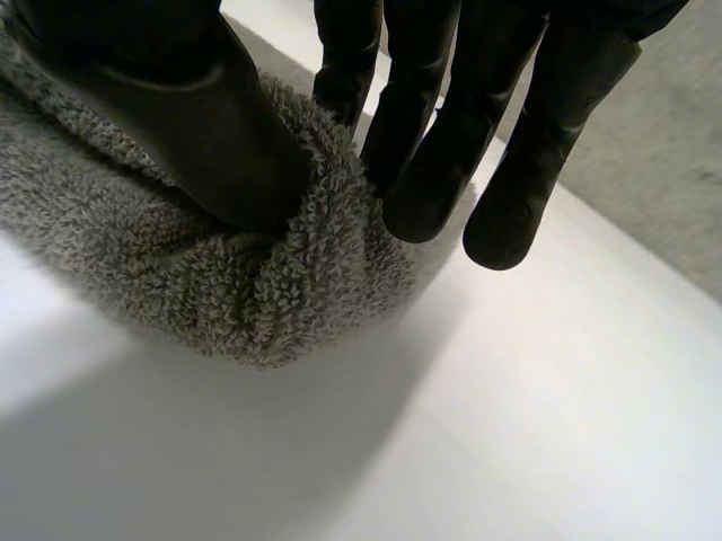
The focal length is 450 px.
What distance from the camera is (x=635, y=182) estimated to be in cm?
56.3

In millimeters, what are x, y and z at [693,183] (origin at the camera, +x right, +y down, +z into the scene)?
(408, -102, 534)

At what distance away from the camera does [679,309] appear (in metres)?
0.44

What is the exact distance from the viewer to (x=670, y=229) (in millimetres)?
559

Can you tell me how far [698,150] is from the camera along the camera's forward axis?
52.2 centimetres

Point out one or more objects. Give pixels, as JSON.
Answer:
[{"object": "towel", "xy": [282, 272]}]

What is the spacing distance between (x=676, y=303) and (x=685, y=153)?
0.658 ft

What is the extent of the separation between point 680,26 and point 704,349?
0.37m

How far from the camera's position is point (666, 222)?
0.56 metres

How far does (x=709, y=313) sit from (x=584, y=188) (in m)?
0.21

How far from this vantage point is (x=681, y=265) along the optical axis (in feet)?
1.85

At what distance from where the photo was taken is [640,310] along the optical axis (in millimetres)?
378

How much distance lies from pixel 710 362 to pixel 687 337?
0.03 metres

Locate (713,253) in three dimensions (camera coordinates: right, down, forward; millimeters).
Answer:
(441, -17, 545)

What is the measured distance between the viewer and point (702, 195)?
1.748 feet
